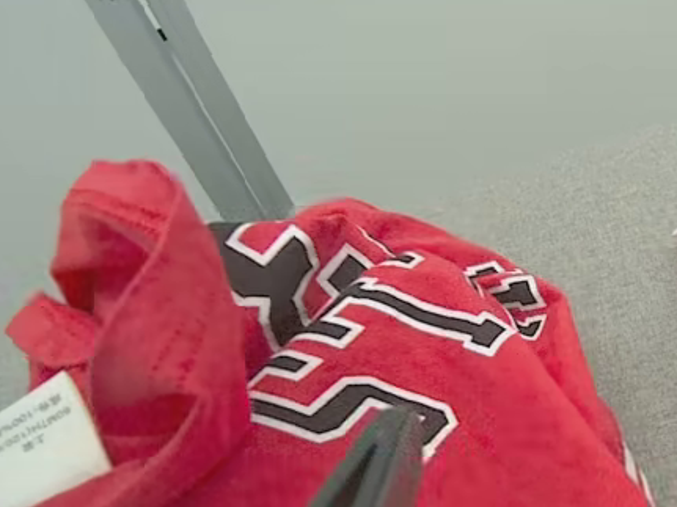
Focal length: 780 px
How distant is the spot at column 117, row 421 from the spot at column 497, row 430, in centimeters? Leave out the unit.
9.2
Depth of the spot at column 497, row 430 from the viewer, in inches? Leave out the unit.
7.3
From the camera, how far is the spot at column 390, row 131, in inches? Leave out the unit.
31.5
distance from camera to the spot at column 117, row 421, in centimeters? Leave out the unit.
20.3
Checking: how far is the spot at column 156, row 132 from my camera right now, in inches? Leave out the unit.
32.9
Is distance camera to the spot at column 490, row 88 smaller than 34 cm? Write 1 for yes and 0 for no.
0
